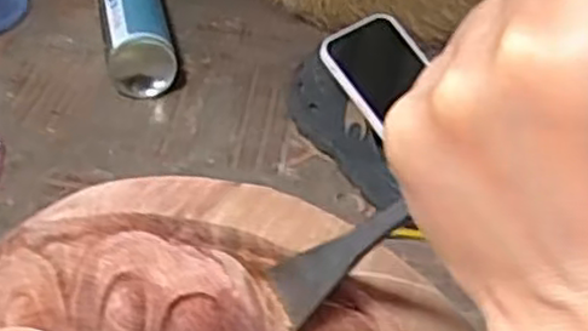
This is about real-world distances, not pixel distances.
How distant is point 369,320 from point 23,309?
132 millimetres

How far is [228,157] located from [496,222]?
0.548m

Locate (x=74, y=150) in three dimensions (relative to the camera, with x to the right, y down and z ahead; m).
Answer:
(-0.189, -0.013, 0.699)

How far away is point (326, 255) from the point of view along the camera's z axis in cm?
25.3

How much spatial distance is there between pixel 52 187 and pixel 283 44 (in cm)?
31.9

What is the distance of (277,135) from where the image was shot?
0.761 metres

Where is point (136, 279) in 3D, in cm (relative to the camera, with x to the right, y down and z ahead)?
(-5.4, 3.9, 27.8)

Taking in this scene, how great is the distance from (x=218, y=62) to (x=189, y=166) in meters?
0.175

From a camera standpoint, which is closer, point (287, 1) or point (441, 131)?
point (441, 131)

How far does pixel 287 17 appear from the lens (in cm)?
91.8

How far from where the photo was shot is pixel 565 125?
0.169 metres

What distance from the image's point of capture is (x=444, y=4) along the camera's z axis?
92.7cm

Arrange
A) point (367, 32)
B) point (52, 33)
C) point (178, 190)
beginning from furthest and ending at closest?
point (52, 33)
point (367, 32)
point (178, 190)

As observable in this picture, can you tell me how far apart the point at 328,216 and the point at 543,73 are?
0.131m

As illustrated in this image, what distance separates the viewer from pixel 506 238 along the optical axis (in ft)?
0.608

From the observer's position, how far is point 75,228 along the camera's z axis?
29.8 cm

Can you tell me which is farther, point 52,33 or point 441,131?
point 52,33

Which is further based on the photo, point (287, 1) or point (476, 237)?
point (287, 1)

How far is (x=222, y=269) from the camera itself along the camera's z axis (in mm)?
269

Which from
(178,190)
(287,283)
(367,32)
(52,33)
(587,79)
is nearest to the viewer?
(587,79)

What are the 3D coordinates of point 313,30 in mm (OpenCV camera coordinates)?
(20, -144, 905)

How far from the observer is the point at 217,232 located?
272mm

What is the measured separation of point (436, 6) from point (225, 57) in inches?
9.43
